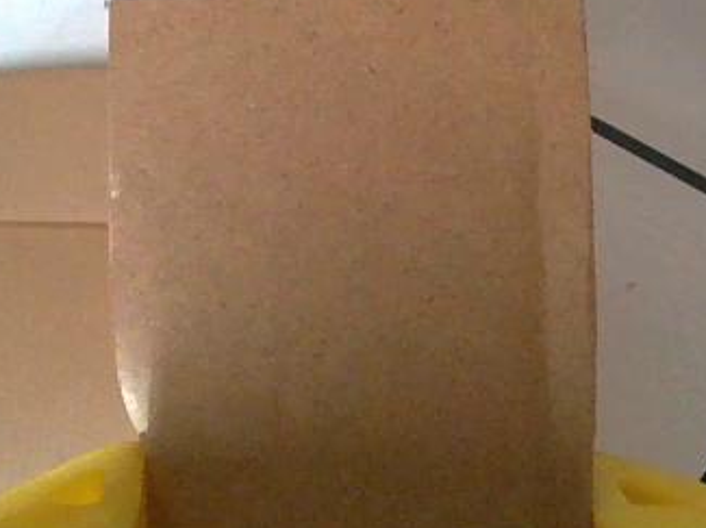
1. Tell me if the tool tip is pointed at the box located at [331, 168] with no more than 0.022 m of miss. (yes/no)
no
